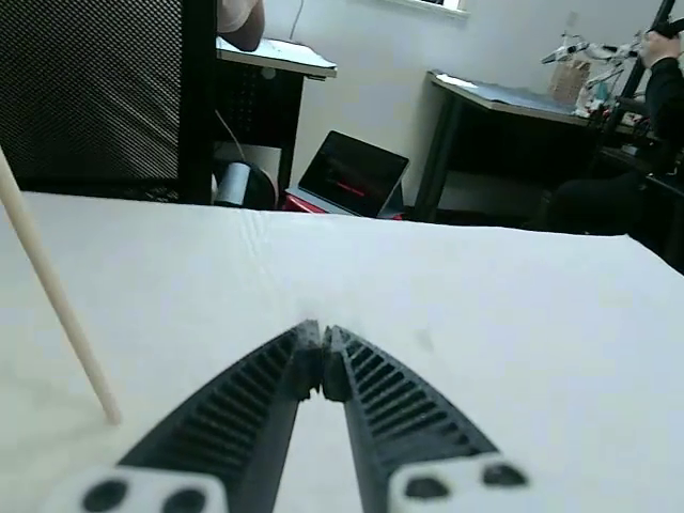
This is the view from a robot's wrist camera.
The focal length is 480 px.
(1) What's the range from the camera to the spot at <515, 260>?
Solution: 34.2 centimetres
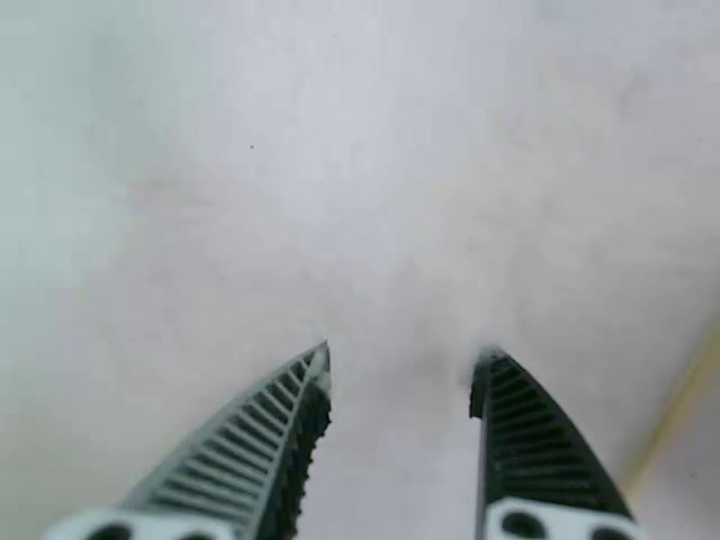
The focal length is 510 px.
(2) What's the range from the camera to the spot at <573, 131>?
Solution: 12.5 centimetres
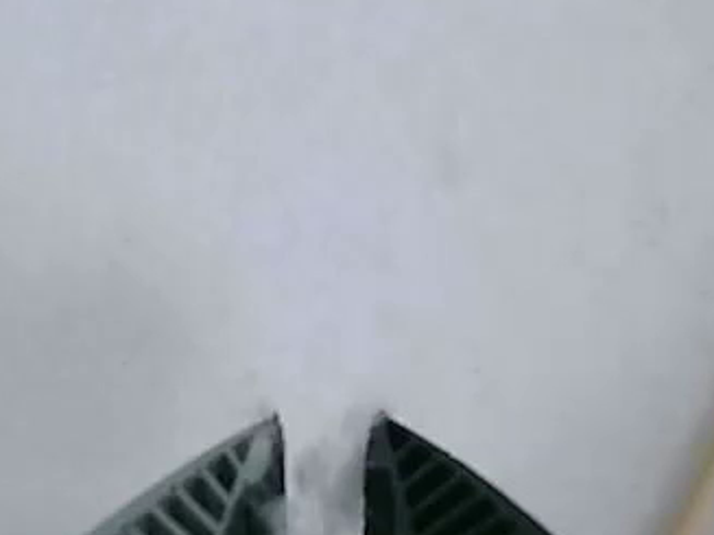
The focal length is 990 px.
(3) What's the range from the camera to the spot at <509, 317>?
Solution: 17.9 centimetres
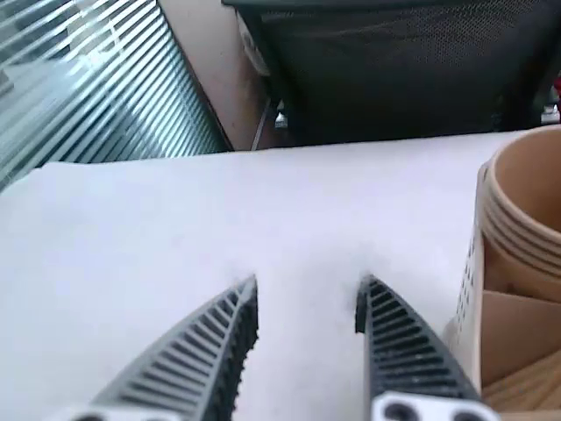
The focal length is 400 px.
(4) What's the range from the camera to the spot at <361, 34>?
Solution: 53.0 centimetres
